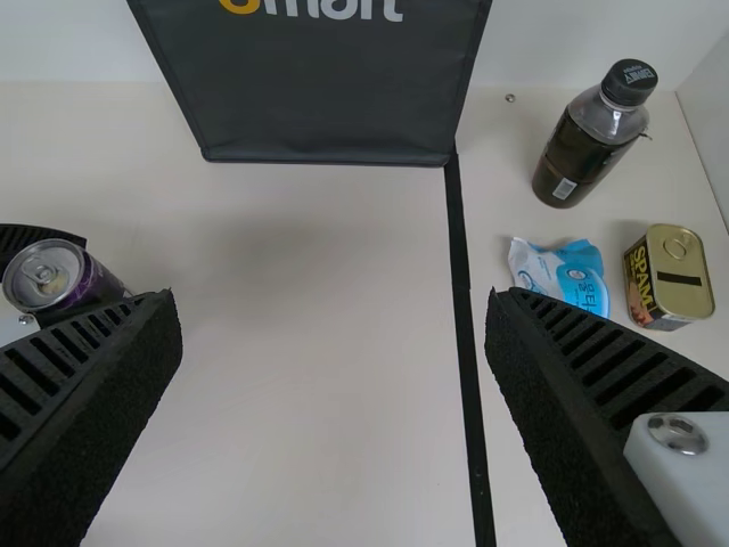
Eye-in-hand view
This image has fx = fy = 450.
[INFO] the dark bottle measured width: 71 mm
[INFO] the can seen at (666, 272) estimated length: 106 mm
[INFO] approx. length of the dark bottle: 167 mm
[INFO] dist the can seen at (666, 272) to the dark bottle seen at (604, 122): 159 mm
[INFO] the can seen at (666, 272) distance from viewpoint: 431 mm
